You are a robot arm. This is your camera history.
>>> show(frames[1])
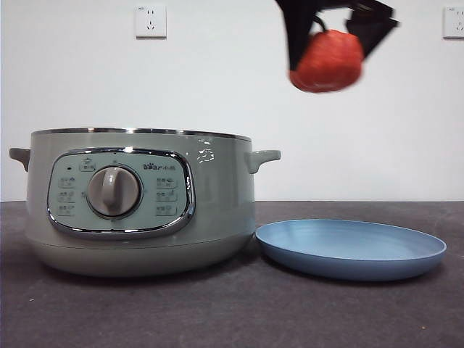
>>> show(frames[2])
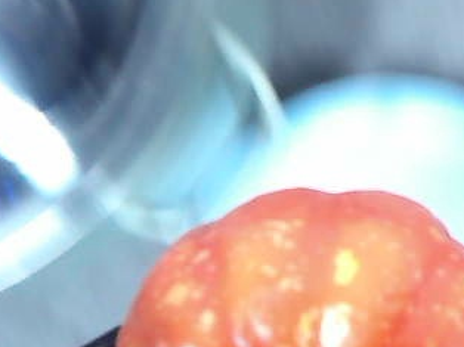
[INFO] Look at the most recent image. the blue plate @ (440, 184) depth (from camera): 0.322 m
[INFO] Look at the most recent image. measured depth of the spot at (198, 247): 0.102 m
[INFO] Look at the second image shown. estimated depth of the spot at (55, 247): 0.222 m
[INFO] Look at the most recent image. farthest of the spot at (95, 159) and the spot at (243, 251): the spot at (95, 159)
